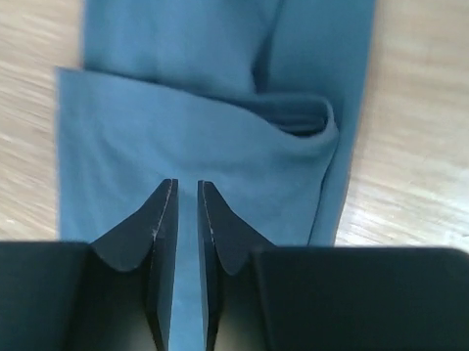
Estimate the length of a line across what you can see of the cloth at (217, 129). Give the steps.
Real span ≈ 20.3 cm
Opposite edges: (58, 109), (352, 147)
Apparent span = √((352 - 58)² + (147 - 109)²) = 296 px
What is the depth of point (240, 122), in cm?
22.3
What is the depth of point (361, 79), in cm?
20.7
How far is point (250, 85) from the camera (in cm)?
22.0
